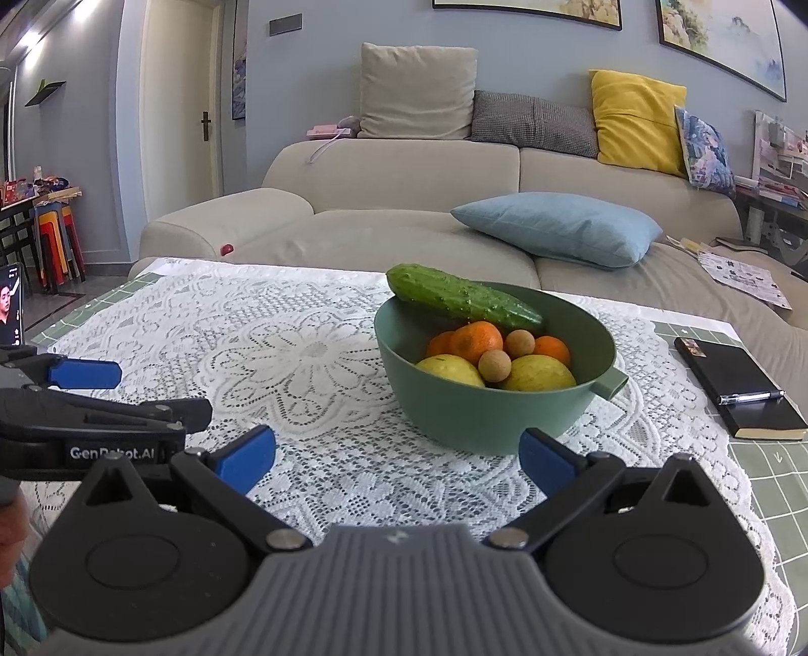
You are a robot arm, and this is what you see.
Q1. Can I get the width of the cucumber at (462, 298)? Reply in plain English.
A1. Probably around 36 mm.

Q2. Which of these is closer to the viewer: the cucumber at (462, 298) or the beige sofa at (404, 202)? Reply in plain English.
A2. The cucumber is closest.

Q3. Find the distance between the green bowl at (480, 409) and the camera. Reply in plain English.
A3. 223 mm or so.

